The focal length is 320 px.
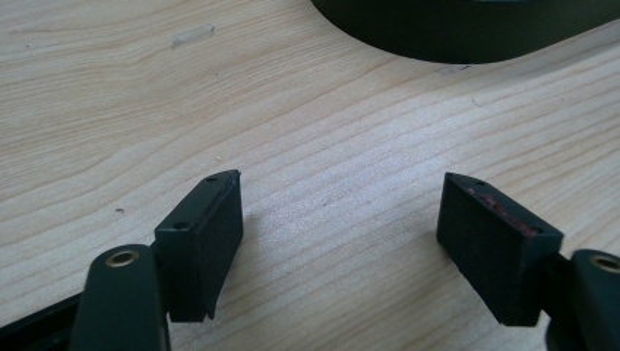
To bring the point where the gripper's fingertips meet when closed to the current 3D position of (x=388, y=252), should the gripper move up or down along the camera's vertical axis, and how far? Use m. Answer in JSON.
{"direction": "down", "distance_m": 0.018}

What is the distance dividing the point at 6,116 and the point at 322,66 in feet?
0.447

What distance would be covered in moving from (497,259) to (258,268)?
0.069 meters

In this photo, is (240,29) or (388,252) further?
(240,29)

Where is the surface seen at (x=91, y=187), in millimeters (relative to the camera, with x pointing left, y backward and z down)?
(81, -117, 4)

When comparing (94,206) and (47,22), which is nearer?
(94,206)

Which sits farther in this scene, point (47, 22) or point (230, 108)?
point (47, 22)

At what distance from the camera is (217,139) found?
127 millimetres

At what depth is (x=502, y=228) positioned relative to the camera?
6.3 centimetres

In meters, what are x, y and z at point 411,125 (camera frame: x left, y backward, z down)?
(-0.042, -0.131, -0.021)

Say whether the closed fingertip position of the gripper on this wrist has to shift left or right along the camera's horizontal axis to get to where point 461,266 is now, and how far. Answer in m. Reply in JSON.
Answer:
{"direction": "right", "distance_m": 0.030}

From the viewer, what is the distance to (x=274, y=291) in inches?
3.95

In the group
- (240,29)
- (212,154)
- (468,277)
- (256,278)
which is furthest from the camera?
(240,29)

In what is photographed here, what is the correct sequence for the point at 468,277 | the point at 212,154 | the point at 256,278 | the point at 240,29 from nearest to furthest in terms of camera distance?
1. the point at 468,277
2. the point at 256,278
3. the point at 212,154
4. the point at 240,29

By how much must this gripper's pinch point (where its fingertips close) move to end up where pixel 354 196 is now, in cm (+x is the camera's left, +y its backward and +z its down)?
(-0.7, -0.3, 0.0)

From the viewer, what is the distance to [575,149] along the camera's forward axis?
125mm

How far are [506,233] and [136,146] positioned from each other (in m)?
0.127

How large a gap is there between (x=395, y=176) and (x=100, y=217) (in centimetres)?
10.8

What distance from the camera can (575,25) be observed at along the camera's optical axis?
14.6 centimetres

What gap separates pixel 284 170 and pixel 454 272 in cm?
6.8

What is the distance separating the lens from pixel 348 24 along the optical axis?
15.3cm

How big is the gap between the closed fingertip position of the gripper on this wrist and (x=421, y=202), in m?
0.031

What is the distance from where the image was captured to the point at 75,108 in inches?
5.29

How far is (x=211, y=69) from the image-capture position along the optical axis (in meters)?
0.146

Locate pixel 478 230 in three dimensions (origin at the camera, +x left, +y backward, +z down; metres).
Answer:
(-0.038, -0.070, 0.012)

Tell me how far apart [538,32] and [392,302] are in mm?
133

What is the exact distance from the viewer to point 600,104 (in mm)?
136
